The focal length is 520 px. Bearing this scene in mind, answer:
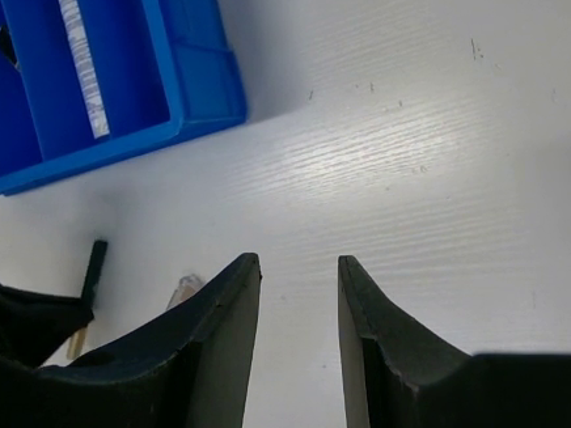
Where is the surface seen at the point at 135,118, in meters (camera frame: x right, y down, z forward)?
(-0.119, -0.076, 0.414)

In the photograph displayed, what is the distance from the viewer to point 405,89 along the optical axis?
332mm

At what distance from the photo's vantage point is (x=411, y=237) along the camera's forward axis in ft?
1.15

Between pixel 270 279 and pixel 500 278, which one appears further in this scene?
pixel 270 279

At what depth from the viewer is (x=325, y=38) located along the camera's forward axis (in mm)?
353

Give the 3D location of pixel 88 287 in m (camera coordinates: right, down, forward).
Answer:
(-0.197, 0.073, 0.528)

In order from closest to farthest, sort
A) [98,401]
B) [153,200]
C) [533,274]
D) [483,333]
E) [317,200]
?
[98,401] → [533,274] → [483,333] → [317,200] → [153,200]

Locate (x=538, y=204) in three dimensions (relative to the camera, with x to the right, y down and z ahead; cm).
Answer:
(15.5, -0.6, 30.4)

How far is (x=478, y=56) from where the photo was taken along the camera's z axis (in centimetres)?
30.5

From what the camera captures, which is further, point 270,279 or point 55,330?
point 55,330

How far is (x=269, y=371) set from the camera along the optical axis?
43.6 centimetres

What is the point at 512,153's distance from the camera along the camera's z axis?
30.6 centimetres

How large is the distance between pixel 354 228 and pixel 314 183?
44 mm

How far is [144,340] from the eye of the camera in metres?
0.09

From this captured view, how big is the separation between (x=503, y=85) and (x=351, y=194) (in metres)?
0.12

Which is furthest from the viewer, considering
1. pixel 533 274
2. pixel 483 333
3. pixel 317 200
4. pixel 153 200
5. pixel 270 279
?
pixel 153 200

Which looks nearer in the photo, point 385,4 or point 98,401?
point 98,401

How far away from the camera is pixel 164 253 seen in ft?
1.55

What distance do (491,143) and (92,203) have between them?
372mm

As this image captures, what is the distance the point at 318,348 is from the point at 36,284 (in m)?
0.35

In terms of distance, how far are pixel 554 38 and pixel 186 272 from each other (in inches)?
13.29

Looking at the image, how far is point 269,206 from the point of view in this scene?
404mm

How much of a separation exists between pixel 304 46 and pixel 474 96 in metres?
0.12
